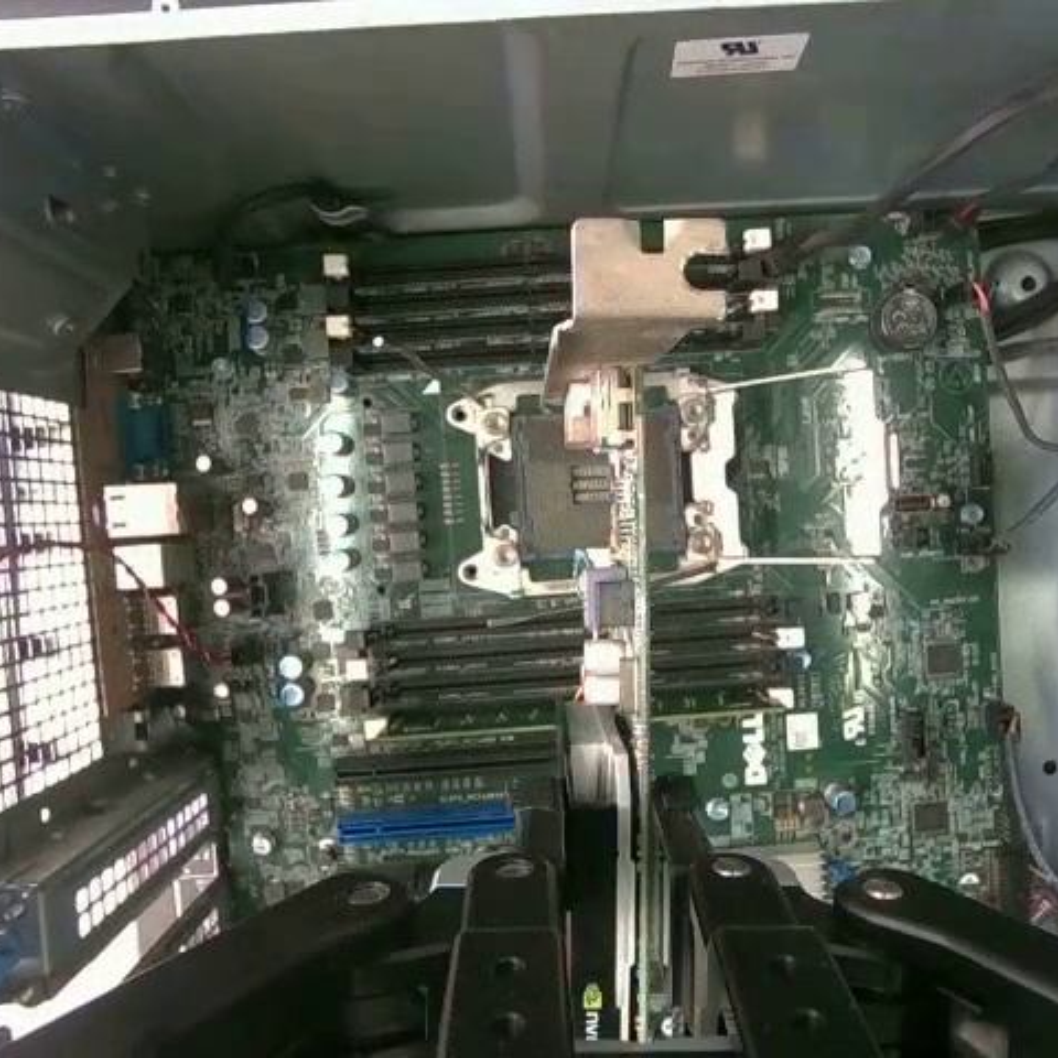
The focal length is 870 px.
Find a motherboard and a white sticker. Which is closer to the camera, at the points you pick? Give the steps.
Motherboard: at (741, 743), depth ≈ 31.5 cm
White sticker: at (737, 51), depth ≈ 19.9 cm
Comparison: 19.9 < 31.5
Closer: white sticker
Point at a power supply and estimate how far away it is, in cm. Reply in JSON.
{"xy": [320, 122], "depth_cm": 22.5}
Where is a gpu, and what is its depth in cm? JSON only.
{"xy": [635, 300], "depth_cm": 11.8}
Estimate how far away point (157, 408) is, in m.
0.302
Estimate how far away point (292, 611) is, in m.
0.310
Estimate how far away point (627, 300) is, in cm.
11.8
